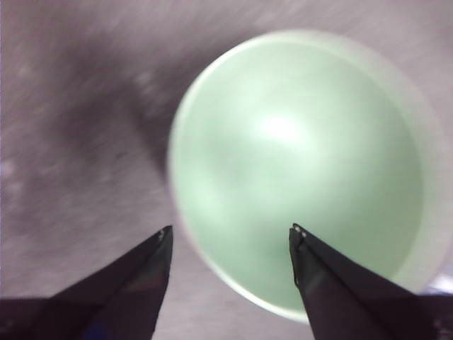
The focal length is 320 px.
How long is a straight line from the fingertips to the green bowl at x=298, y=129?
That's about 144 mm.
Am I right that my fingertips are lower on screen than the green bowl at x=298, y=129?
Yes.
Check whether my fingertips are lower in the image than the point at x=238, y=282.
No.
